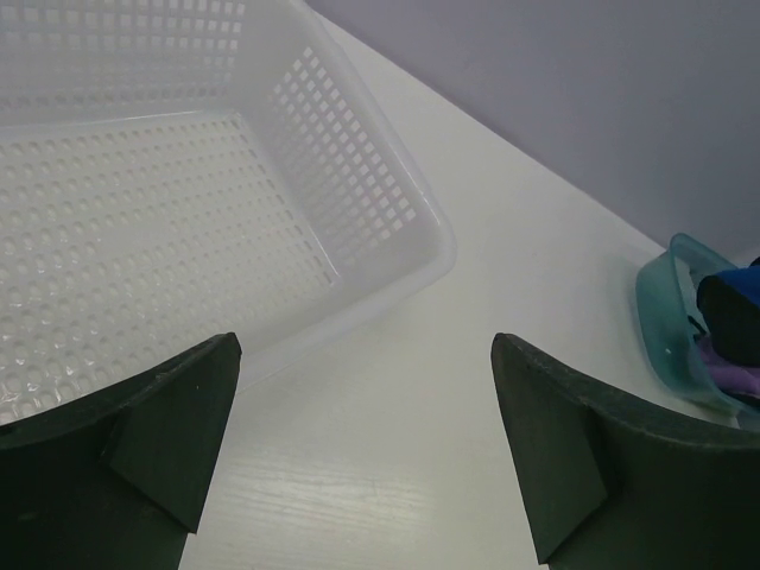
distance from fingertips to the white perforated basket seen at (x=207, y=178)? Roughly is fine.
27 cm
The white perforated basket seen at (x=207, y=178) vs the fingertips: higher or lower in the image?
higher
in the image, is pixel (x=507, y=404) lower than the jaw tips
yes
